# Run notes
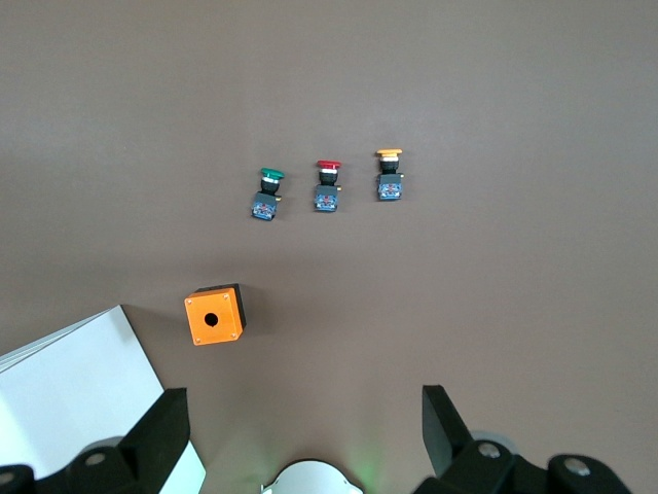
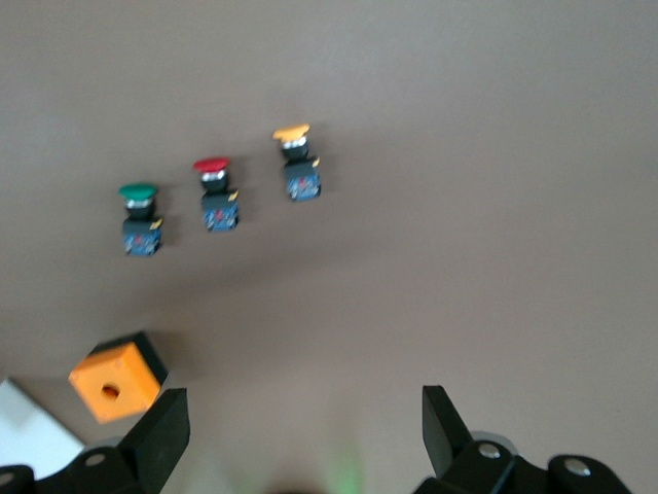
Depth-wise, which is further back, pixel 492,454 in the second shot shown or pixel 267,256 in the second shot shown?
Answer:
pixel 267,256 in the second shot shown
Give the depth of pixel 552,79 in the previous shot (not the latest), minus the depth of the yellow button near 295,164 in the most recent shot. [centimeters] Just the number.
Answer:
17.7
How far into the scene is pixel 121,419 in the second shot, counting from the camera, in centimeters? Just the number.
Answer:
58.2
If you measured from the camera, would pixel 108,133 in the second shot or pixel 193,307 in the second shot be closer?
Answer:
pixel 108,133 in the second shot
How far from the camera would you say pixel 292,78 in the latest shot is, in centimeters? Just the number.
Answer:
42.2
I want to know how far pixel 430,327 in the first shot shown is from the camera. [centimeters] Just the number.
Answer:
68.5
